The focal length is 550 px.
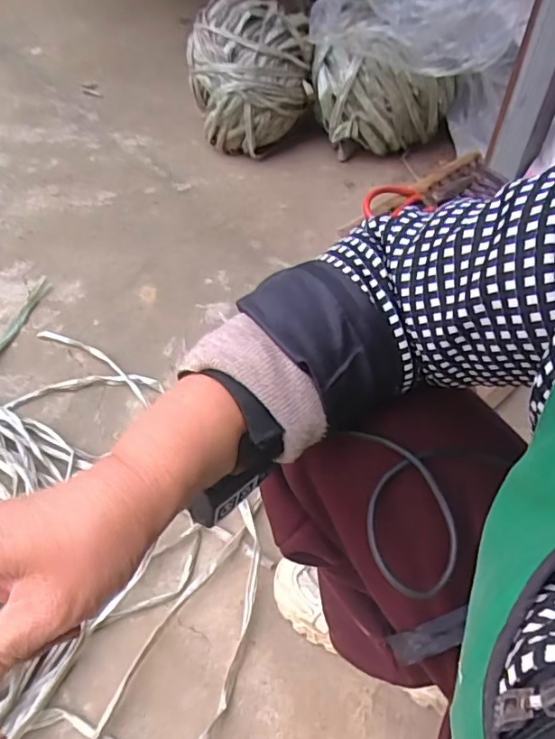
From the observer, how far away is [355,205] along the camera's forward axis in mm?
1337

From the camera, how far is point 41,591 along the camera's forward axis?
0.706 feet

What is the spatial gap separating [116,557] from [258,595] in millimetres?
531

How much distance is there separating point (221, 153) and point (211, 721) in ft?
4.463

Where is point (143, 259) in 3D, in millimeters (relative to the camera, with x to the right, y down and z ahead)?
(-280, -231, 1182)

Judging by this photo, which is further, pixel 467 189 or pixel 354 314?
pixel 467 189

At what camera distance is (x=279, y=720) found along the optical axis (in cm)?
61.9

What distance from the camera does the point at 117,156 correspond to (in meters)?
1.576

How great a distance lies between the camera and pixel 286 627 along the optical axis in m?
0.683

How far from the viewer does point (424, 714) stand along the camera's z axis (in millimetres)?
617

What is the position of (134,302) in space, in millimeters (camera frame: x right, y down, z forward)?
(-280, -130, 1097)

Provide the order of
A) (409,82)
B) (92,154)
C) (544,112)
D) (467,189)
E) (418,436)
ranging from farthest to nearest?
(92,154)
(409,82)
(544,112)
(467,189)
(418,436)

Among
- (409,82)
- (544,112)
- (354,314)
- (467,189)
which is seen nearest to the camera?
(354,314)

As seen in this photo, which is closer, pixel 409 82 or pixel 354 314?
pixel 354 314

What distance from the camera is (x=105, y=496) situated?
0.766 ft

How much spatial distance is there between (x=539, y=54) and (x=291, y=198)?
0.595m

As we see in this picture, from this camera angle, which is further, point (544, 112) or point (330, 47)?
point (330, 47)

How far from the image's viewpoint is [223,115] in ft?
4.697

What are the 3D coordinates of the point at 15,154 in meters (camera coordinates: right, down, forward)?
(-0.706, -0.579, 1.542)

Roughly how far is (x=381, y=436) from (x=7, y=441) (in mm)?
677

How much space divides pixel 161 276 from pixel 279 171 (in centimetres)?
48.7

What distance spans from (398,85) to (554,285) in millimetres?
1269

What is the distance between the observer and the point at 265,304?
0.306m
